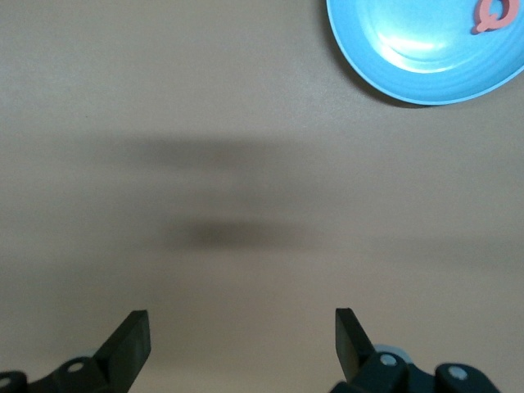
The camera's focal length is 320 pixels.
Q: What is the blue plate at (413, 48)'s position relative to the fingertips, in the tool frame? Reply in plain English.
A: Travel 5.8 in right, 7.1 in up and 5.5 in forward.
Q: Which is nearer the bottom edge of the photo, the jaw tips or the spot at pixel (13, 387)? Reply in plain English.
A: The spot at pixel (13, 387) is nearer the bottom of the photo than the jaw tips.
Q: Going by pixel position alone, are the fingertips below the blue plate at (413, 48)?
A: Yes.
